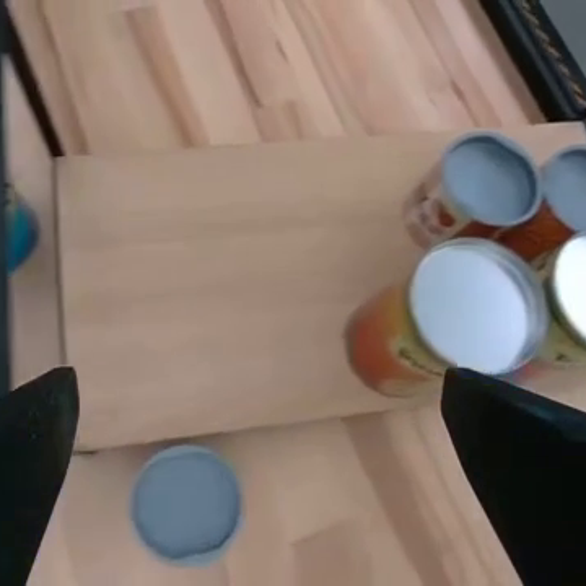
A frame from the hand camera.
Input: Current distance from fingertips to the tomato can seen at (474, 197)?
A. 11 inches B. 22 inches C. 5 inches D. 3 inches
Output: A
